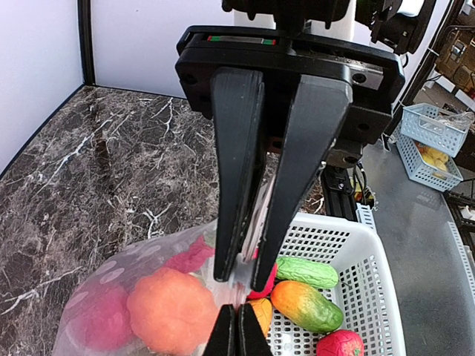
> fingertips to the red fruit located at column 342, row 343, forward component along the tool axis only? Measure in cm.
Approx. 9.5 cm.
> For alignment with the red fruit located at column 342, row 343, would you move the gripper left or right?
Right, I think.
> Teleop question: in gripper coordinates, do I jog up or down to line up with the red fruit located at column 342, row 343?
Go down.
